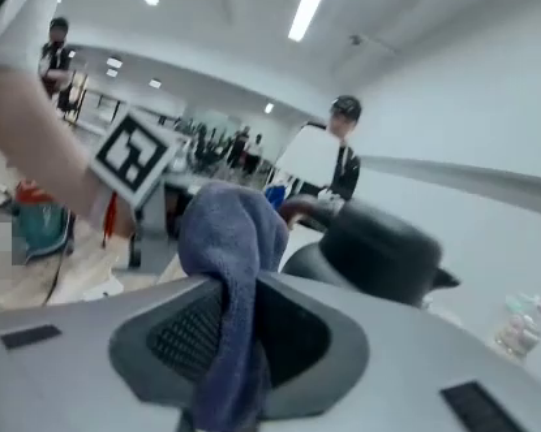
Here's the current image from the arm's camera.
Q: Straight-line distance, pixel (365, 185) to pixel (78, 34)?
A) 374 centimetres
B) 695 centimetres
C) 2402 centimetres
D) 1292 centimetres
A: B) 695 centimetres
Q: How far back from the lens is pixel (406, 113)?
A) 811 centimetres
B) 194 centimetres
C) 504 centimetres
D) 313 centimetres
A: B) 194 centimetres
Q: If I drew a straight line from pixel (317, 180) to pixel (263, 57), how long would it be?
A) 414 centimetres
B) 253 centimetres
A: A) 414 centimetres
